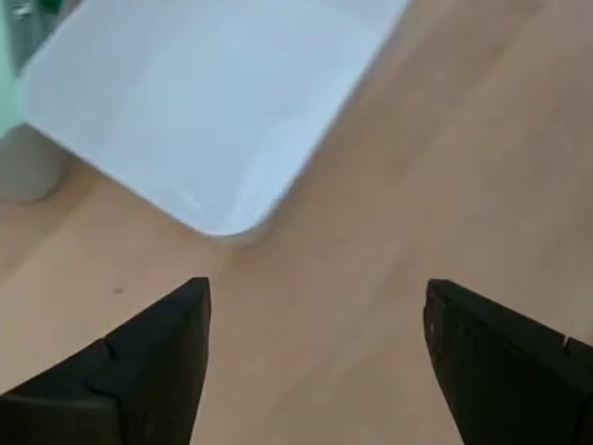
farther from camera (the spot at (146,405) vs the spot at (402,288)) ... the spot at (402,288)
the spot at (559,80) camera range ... 33 centimetres
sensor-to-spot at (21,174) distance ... 25 centimetres
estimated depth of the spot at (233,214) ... 29 centimetres
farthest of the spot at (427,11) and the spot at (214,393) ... the spot at (427,11)
